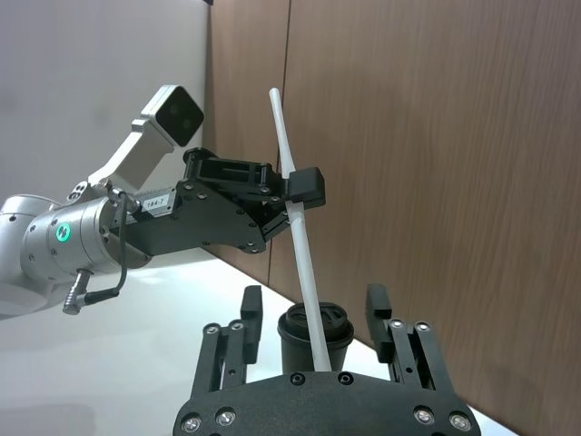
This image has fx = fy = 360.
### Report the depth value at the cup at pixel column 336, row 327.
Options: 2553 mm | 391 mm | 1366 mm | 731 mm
391 mm

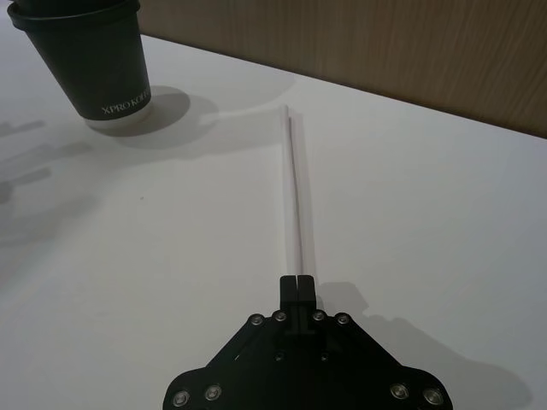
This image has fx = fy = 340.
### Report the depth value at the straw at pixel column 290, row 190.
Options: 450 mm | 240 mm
240 mm

